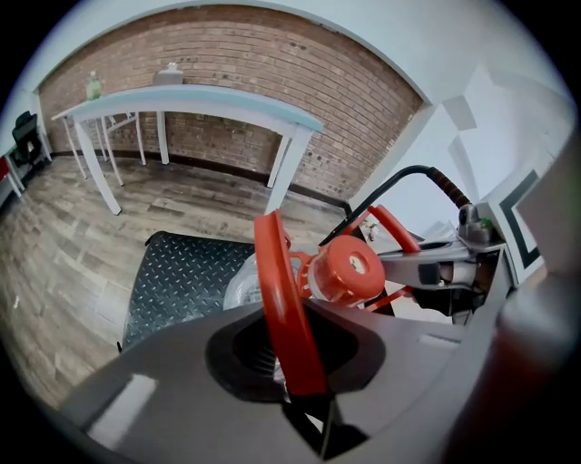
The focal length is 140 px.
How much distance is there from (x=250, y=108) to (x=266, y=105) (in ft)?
0.148

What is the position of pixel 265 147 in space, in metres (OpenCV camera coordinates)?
(-0.211, -0.715, 1.041)

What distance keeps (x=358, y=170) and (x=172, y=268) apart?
1.572m

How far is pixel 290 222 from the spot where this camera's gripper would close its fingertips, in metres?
1.000

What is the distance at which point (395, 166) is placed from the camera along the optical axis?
949 mm

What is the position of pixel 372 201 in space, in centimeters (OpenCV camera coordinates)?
(28.2, -10.2, 42.1)

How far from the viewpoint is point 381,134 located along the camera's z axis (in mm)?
911

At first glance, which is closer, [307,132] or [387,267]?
[387,267]

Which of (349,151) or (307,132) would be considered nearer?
(307,132)

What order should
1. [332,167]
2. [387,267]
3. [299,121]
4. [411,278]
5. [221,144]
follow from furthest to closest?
1. [332,167]
2. [221,144]
3. [299,121]
4. [387,267]
5. [411,278]

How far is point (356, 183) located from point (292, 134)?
120.8 centimetres

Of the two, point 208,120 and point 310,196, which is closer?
point 208,120

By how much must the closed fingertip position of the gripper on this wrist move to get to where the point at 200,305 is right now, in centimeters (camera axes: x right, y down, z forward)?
(-34.2, 22.5, 30.5)

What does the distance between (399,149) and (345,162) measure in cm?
52.0

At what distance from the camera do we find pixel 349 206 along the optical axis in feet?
4.867

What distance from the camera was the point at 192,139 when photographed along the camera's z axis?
2.949ft

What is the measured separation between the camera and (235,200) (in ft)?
3.365

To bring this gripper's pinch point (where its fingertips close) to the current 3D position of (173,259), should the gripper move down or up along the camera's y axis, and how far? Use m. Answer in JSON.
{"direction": "down", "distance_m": 0.067}

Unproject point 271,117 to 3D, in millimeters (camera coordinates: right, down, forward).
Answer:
(-50, -310, 305)

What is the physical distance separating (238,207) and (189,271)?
634 millimetres

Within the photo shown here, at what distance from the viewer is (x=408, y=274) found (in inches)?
3.69

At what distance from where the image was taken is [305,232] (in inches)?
43.08

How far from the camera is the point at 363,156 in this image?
108.5 centimetres

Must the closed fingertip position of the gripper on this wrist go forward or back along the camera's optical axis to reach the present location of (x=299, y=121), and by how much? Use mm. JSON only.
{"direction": "forward", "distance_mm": 200}

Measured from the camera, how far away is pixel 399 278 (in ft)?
0.335

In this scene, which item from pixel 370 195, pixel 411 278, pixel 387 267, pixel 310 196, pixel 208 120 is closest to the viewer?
pixel 411 278

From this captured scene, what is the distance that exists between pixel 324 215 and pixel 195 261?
3.800 feet
